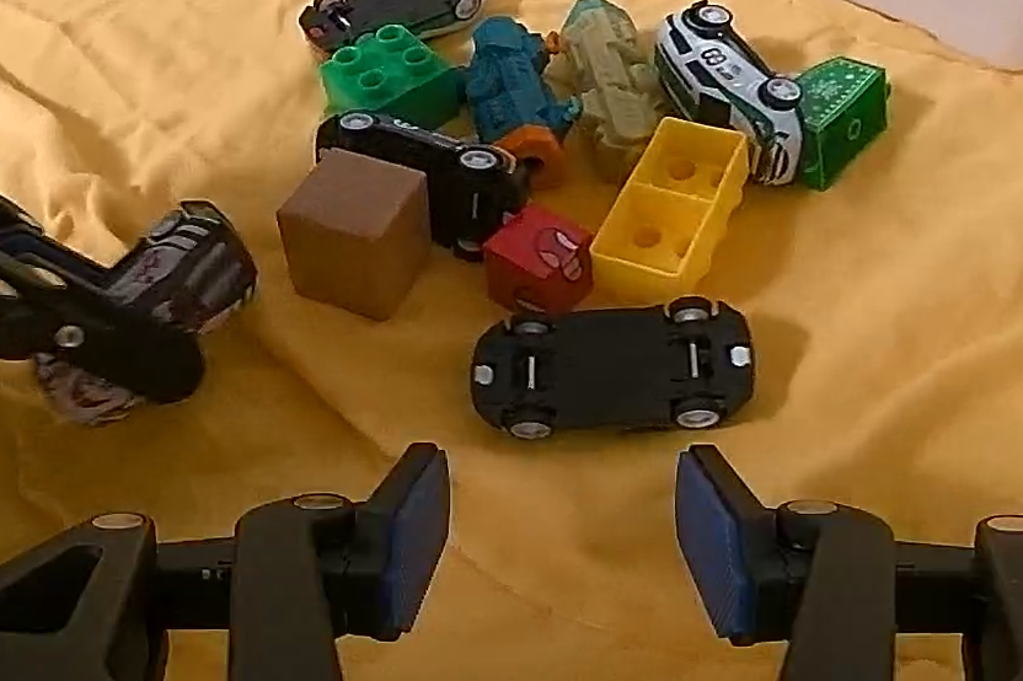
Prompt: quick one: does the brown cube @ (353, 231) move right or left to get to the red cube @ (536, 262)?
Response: Right.

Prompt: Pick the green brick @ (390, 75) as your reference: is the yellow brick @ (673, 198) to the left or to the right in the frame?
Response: Right.

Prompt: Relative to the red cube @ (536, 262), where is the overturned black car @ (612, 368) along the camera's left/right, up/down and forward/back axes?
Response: 17 mm right / 22 mm down / 15 mm back.

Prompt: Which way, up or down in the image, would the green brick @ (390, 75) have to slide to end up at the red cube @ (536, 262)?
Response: Down.

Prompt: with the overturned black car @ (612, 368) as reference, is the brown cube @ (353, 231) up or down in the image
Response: Up.

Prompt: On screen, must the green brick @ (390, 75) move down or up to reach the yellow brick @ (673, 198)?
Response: Down.

